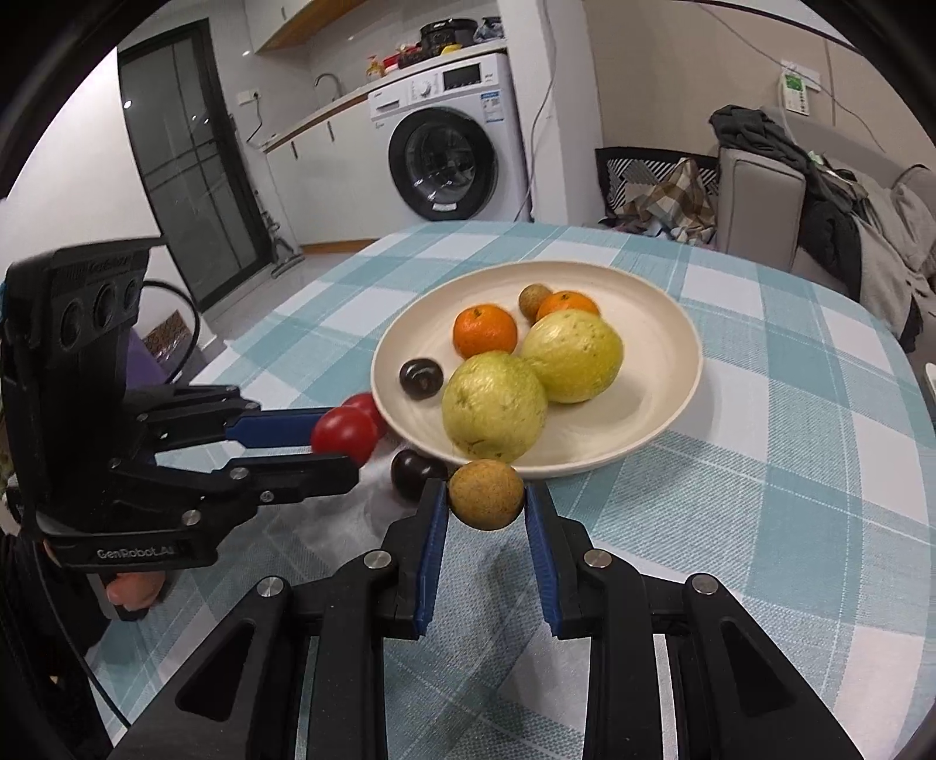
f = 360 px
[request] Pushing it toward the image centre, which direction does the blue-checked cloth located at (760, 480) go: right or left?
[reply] left
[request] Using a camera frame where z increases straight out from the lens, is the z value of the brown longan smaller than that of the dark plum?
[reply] yes
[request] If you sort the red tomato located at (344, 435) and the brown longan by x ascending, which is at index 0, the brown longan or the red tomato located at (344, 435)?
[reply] the red tomato
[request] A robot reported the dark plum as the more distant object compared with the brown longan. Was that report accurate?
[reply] yes
